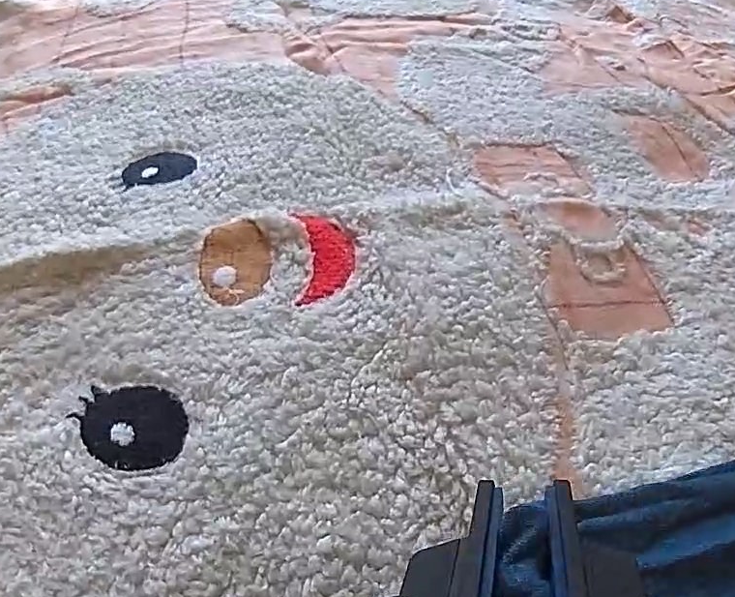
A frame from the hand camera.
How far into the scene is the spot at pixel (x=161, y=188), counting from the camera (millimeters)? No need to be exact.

About 210 mm.

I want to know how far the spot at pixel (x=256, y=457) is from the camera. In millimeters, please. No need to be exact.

About 138 mm.

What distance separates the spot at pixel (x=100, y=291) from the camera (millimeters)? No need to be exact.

About 174 mm.

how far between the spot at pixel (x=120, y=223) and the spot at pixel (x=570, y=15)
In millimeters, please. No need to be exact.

About 345 mm.

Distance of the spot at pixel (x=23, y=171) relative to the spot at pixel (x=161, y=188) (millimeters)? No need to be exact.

About 74 mm.

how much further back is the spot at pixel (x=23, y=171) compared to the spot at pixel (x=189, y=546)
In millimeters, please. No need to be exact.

About 98 mm.

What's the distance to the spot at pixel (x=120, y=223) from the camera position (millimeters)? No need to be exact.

About 195 mm.

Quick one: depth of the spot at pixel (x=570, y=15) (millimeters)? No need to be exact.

About 384 mm.

